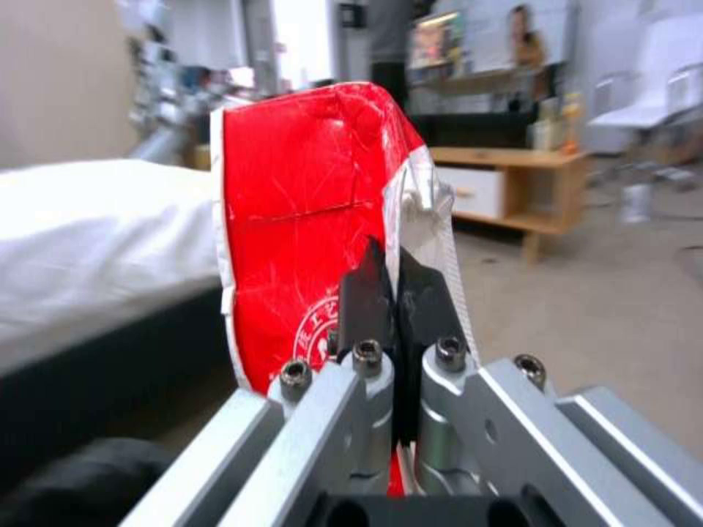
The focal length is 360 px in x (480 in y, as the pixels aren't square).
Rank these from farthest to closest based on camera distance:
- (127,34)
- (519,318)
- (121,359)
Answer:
1. (127,34)
2. (519,318)
3. (121,359)

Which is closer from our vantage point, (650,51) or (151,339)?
(151,339)

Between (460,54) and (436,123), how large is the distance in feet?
3.913

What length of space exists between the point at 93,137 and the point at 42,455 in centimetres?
322.1

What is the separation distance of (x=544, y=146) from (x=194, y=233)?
5.204ft

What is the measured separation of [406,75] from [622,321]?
212.6 cm

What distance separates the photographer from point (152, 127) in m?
2.736

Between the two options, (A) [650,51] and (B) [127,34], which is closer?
(A) [650,51]

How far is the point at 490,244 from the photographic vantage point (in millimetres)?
1997

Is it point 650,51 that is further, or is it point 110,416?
point 650,51

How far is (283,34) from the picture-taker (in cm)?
468.2

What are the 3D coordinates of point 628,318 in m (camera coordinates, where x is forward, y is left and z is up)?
(1.279, -1.005, -0.159)

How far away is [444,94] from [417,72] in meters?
0.303

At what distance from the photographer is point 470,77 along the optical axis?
9.927ft

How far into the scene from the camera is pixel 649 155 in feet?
9.386

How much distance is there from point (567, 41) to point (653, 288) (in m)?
3.092

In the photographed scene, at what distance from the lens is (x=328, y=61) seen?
4.163 metres

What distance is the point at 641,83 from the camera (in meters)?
2.594

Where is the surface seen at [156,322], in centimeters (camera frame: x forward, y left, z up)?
(84.7, 46.8, -11.2)

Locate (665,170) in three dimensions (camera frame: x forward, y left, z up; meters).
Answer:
(2.615, -2.320, 0.497)

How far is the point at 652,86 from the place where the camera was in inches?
98.53

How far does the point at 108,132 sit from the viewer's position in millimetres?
3277

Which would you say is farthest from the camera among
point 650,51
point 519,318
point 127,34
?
point 127,34
